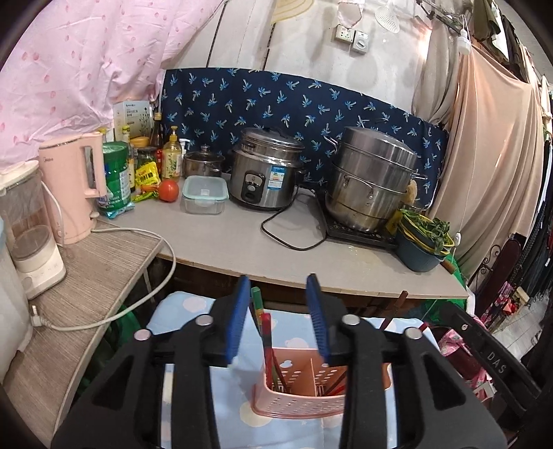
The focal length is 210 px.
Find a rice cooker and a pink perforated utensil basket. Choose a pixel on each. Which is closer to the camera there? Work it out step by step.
Rice cooker: pixel (268, 164), depth ≈ 65.2 cm
Pink perforated utensil basket: pixel (308, 371), depth ≈ 22.5 cm
Comparison: 22.5 < 65.2
Closer: pink perforated utensil basket
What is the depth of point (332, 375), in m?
0.260
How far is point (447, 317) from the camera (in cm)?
13.0
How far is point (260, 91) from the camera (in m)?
0.779
